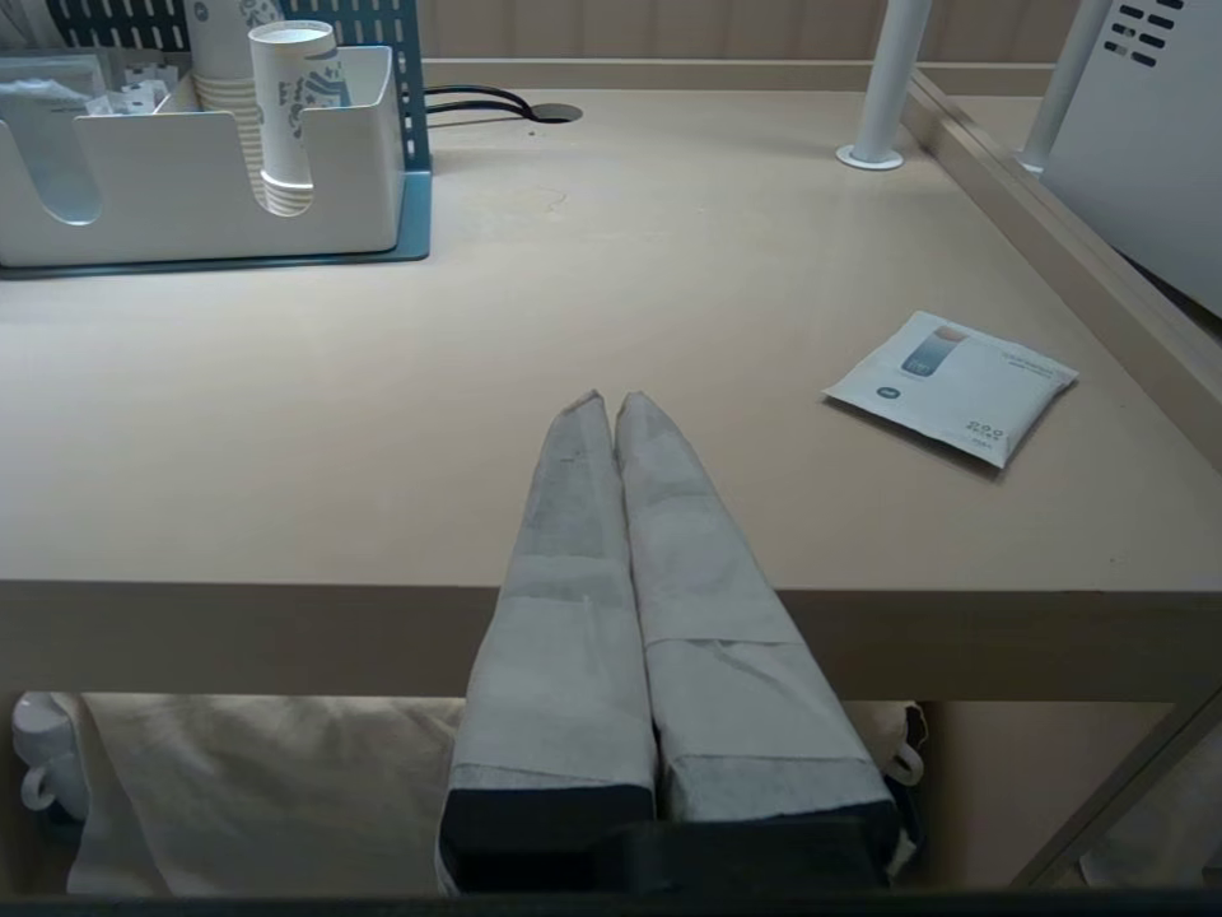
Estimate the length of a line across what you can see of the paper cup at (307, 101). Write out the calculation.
Physical size ≈ 5.5 cm
Endpoints: (261, 107), (349, 96)
Apparent size = √((349 − 261)² + (107 − 96)²) = 89 px
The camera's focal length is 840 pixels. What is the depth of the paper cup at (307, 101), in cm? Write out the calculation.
Distance = focal length × physical size / apparent size = 840 × 5.5 / 89 = 51.9 cm
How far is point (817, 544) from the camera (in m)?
0.377
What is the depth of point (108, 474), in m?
0.416
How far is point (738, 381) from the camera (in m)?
0.471
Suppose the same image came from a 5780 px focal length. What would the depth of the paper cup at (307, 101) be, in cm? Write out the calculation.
Distance = focal length × physical size / apparent size = 5780 × 5.5 / 89 = 357.2 cm
